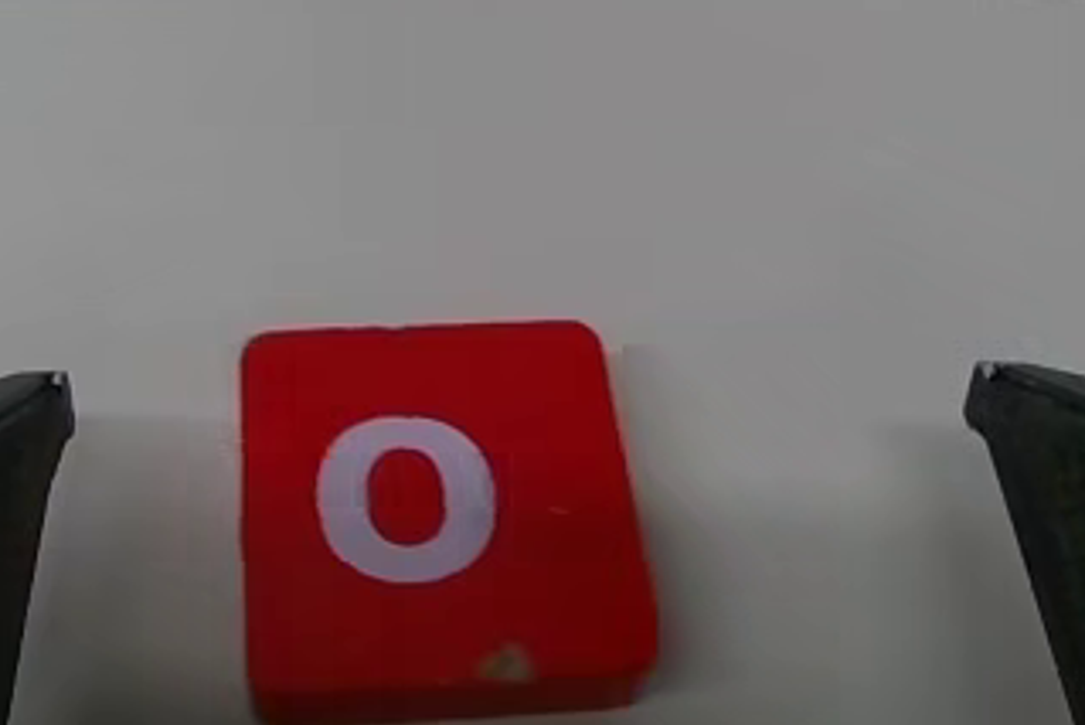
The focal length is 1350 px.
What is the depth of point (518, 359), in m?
0.11
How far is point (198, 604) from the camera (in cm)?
11.1
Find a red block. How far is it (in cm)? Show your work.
Location: (440, 529)
Endpoints: (242, 532), (632, 512)
Span in pixels = √((632 − 242)² + (532 − 512)²) = 391 px
Real span ≈ 3.0 cm
Depth = focal length × real span ÷ span in pixels = 1350 × 3.0 ÷ 391 = 10.4 cm
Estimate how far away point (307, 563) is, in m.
0.10
